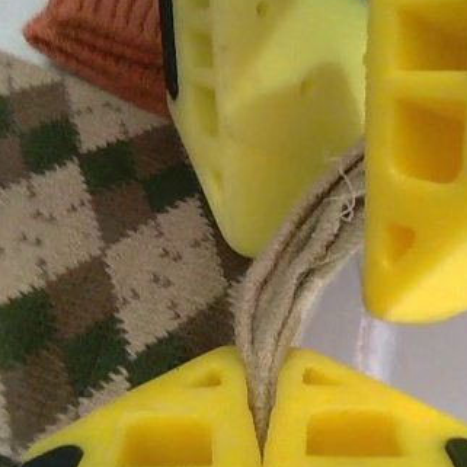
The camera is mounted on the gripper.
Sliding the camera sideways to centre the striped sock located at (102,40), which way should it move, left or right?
left

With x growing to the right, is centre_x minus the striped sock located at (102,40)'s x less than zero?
no

